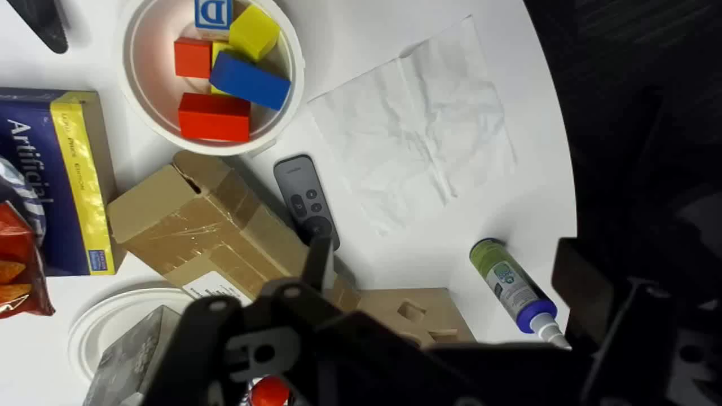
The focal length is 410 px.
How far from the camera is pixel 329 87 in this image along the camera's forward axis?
1.465 feet

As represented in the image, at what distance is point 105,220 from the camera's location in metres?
0.421

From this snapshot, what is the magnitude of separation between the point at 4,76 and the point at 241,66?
0.746 ft

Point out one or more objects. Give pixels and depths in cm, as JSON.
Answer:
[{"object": "tissue", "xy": [417, 124], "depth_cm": 48.7}]

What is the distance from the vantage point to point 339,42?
1.398 feet

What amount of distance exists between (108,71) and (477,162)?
41.7 cm

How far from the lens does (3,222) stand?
34.7 cm

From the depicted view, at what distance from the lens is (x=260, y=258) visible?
445mm

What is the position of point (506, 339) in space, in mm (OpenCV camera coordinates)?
(249, 235, 722)

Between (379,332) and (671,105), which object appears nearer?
(379,332)

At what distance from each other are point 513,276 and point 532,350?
0.451m

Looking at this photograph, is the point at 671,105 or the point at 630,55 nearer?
the point at 630,55

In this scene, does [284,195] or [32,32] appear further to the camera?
[284,195]

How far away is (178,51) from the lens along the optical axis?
0.362 meters

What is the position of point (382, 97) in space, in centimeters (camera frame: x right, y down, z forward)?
(2.2, -12.0, 46.3)

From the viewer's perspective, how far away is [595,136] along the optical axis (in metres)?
1.395

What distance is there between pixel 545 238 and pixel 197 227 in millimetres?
485

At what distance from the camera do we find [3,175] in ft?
1.147
